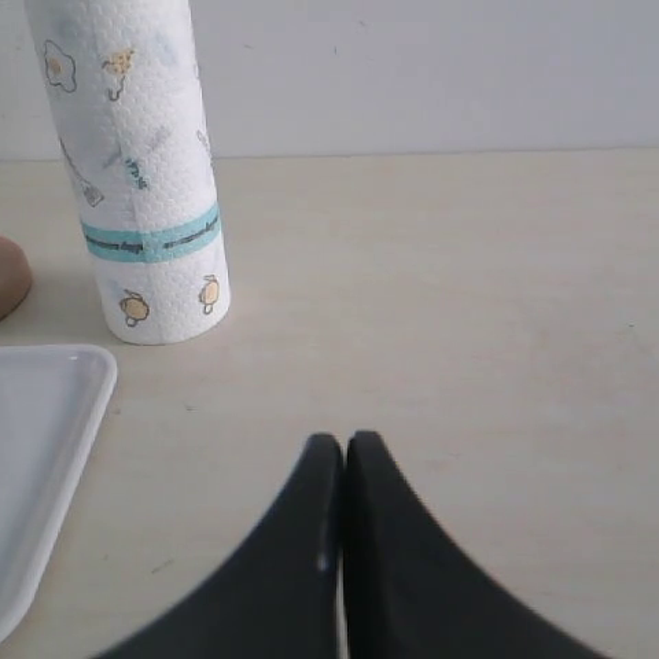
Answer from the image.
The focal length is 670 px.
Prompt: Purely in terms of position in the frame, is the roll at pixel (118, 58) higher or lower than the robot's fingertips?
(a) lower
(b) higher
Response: (b) higher

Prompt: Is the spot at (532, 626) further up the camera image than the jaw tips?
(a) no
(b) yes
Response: (a) no

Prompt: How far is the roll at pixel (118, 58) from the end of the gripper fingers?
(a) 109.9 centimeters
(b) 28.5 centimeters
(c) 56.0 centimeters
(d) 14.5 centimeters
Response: (b) 28.5 centimeters

